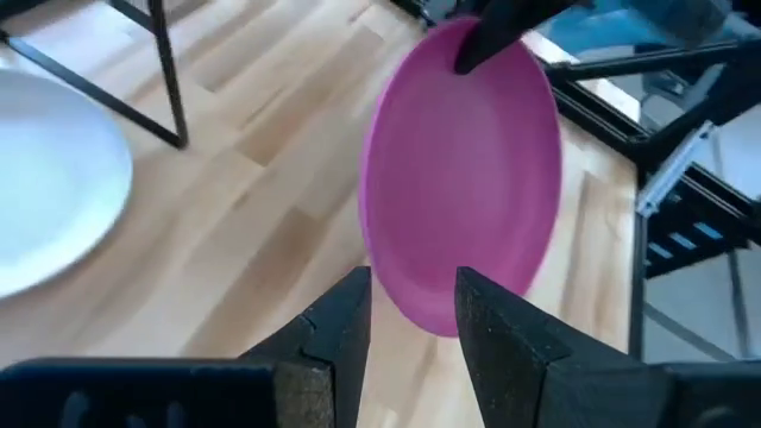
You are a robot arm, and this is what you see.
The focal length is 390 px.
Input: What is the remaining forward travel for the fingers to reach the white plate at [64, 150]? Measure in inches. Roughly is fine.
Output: 9 inches from the fingertips.
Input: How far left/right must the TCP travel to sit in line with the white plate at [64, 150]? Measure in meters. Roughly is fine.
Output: Best guess: 0.28 meters to the left.
